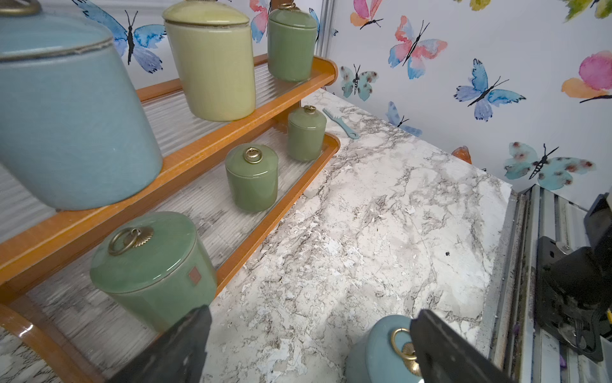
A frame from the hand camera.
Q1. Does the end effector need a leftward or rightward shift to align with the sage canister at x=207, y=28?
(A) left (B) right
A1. (A)

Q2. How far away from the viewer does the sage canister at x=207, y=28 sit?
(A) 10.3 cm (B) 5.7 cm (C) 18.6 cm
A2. (C)

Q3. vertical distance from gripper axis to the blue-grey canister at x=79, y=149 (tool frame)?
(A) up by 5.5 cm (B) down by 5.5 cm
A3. (A)

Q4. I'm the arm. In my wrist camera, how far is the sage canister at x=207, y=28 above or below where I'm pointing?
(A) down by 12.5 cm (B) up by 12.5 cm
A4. (B)

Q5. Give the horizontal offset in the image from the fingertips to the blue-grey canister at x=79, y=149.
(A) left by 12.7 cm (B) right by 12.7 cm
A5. (A)

